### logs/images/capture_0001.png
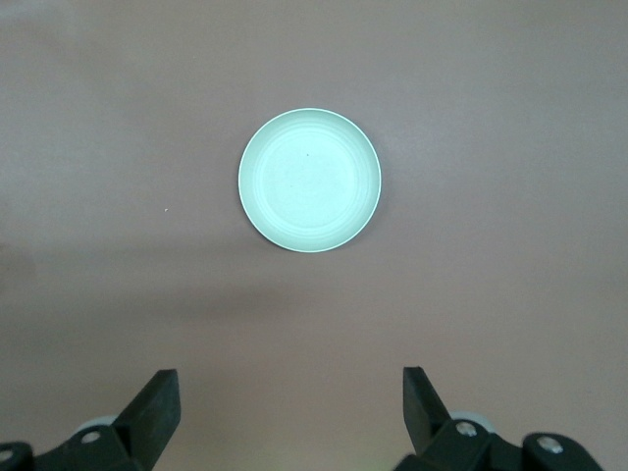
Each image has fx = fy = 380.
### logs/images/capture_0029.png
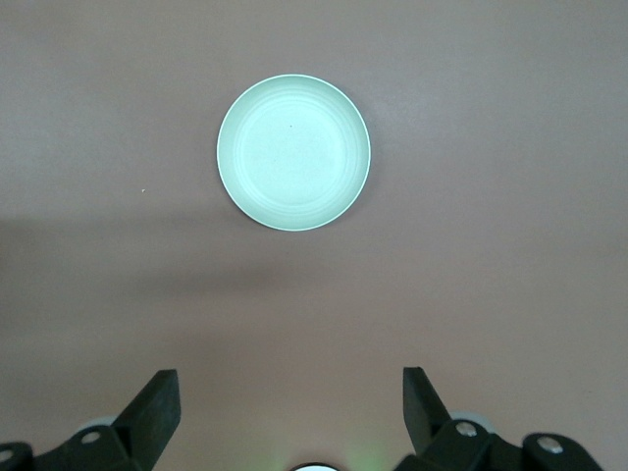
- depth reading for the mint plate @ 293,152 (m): 0.575
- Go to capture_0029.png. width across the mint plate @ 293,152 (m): 0.227
